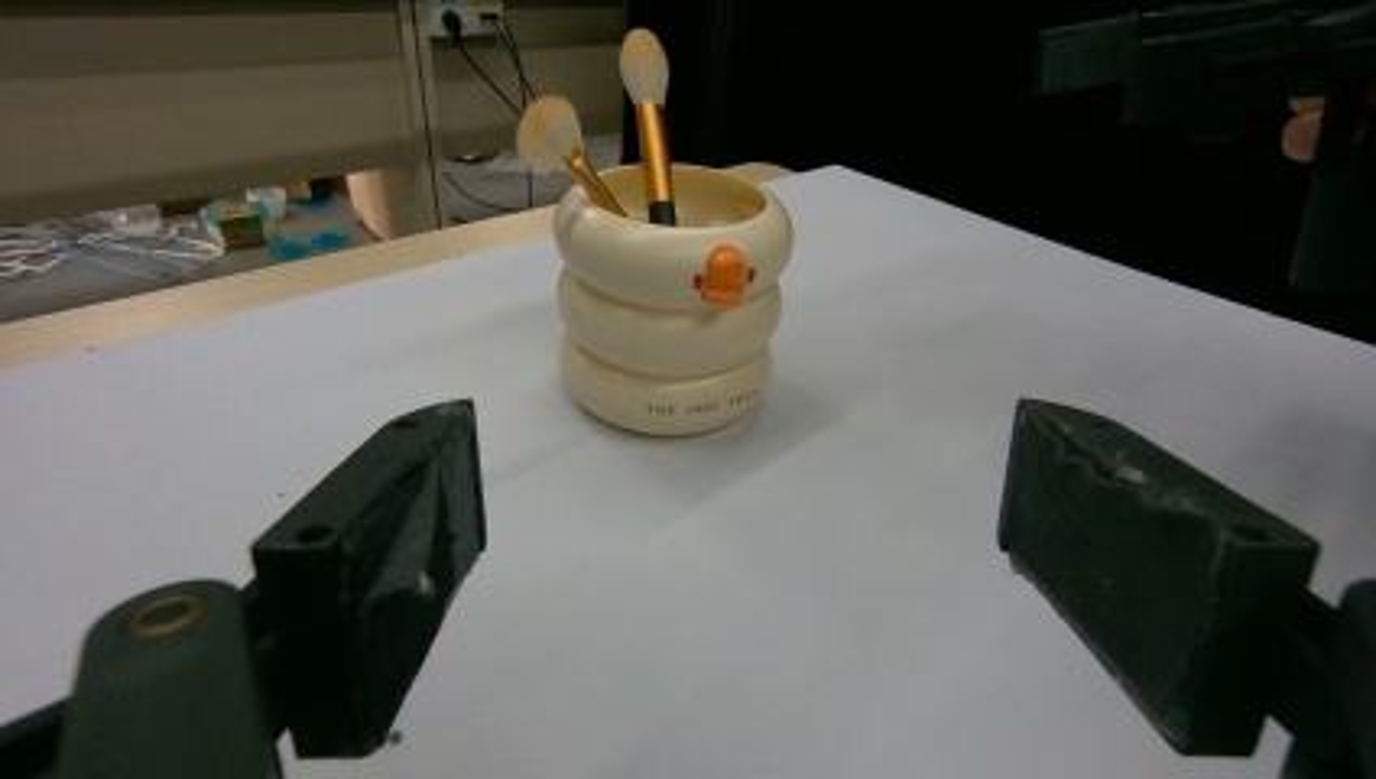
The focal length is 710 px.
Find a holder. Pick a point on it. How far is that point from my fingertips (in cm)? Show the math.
Where the fingertips would meet: pixel (748, 436), depth ~ 11.4 cm
Holder: pixel (673, 300), depth ~ 27.7 cm
Ahead = object depth - fingertip depth = 27.7 - 11.4 = 16.3 cm
Right of the fingertips ~ -1.6 cm
Down from the fingertips ~ -4.3 cm
Total distance = sqrt(ahead**2 + right**2 + down**2) = sqrt(16.3**2 + (-1.6)**2 + (-4.3)**2) = 16.9 cm
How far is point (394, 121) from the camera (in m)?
1.585
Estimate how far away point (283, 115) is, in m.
1.450
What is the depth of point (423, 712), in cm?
20.9
